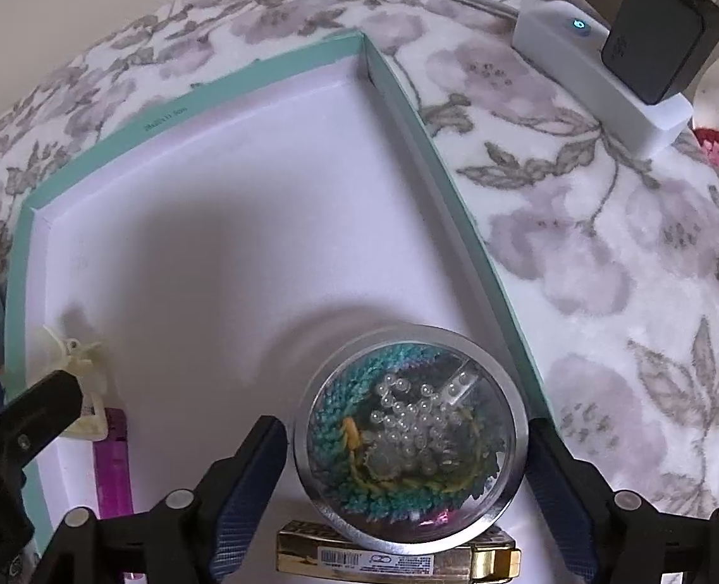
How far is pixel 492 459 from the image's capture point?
9.8 cm

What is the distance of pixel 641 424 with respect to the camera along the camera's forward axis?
0.122m

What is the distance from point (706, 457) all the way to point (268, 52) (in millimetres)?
335

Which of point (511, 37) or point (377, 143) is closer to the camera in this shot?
point (377, 143)

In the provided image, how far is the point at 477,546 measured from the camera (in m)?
0.099

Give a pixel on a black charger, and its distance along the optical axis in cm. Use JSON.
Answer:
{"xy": [640, 55], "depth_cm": 12.5}

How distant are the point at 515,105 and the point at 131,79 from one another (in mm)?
279

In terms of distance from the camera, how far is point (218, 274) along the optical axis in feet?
0.540

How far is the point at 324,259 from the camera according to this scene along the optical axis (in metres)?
0.160

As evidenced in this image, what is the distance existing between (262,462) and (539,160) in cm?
17.3

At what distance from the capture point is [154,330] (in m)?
0.161

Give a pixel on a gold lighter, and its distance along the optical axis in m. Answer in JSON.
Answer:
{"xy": [399, 561], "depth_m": 0.100}

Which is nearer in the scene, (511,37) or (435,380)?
(435,380)

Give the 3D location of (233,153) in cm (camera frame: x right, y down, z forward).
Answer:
(-6.7, -7.2, 18.7)

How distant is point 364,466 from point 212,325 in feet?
0.296

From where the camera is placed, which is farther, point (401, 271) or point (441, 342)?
point (401, 271)

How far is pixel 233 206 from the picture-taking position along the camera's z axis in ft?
0.576

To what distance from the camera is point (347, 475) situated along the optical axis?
0.103m

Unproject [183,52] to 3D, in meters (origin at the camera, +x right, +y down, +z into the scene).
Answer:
(-0.140, -0.186, 0.237)
